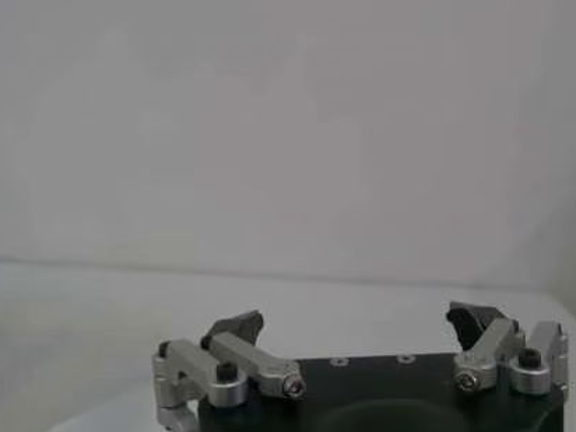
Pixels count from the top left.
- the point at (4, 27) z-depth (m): 0.551
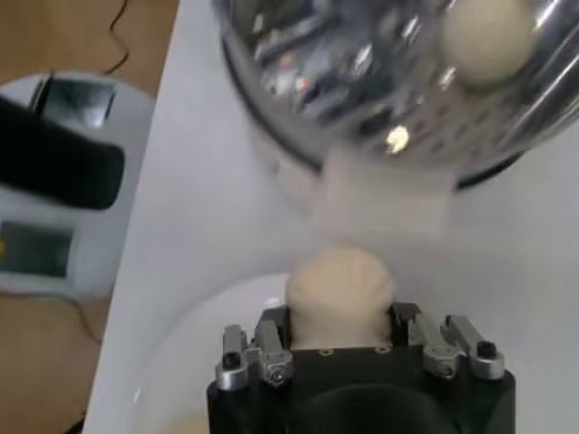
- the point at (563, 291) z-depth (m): 0.430
